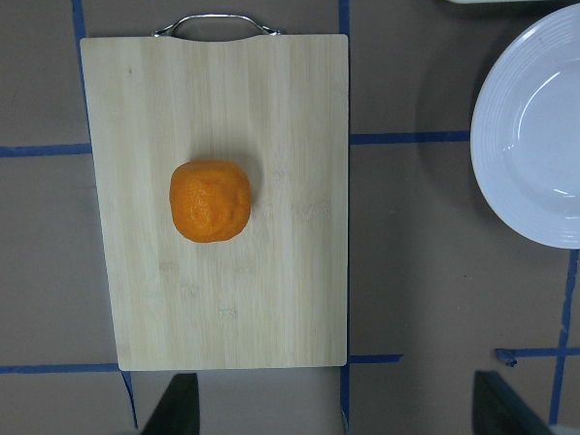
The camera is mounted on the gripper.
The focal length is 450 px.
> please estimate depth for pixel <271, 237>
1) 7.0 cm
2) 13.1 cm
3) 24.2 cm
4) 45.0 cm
4)
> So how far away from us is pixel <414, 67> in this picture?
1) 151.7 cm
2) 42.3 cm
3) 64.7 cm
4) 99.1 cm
2)
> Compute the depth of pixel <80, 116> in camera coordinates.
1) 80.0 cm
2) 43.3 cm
2)
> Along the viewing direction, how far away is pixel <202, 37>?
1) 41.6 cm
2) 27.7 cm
1)
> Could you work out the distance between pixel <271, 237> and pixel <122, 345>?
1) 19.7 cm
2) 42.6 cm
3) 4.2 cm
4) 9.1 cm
1)
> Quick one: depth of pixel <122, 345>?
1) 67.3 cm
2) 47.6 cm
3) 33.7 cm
2)
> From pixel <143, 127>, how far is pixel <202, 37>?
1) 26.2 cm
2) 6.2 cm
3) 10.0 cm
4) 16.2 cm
3)
